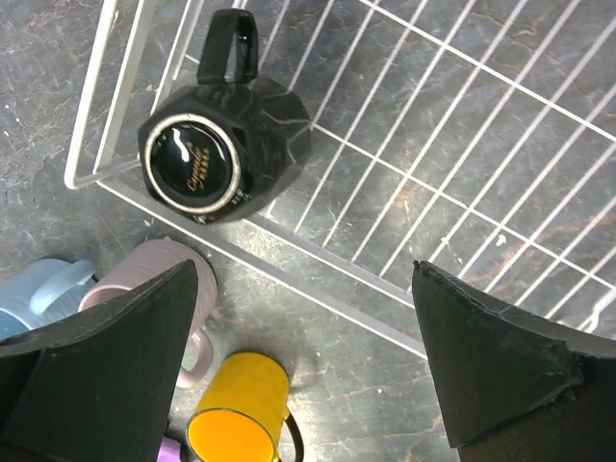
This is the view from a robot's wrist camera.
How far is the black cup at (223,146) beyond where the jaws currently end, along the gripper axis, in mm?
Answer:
The black cup at (223,146) is 57 millimeters ahead.
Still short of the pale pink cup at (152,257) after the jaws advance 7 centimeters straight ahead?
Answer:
Yep
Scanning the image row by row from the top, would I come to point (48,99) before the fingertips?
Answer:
Yep.
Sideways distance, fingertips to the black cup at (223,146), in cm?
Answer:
Roughly 3.6 centimeters left for the black cup at (223,146).
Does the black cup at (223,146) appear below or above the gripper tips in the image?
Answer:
The black cup at (223,146) appears above the gripper tips in the image.
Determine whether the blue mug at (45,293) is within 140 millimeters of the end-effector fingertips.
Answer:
Nope
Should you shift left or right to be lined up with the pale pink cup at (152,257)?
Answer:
Left, I think.
